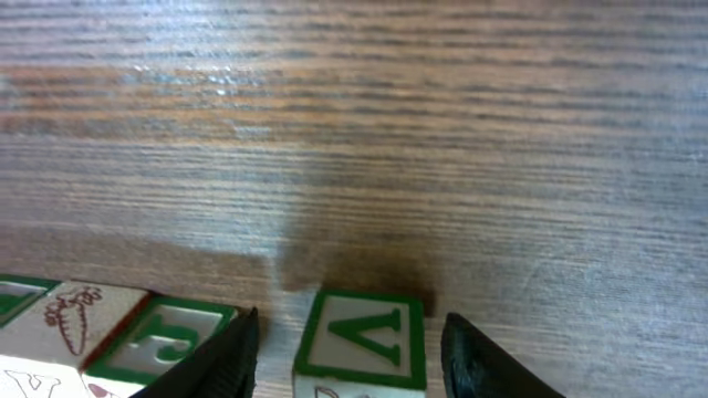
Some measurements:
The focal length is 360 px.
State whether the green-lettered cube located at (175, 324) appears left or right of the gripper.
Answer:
left
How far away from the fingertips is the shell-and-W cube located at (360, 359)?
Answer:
1.4 cm
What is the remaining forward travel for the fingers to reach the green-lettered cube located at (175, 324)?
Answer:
0.7 cm
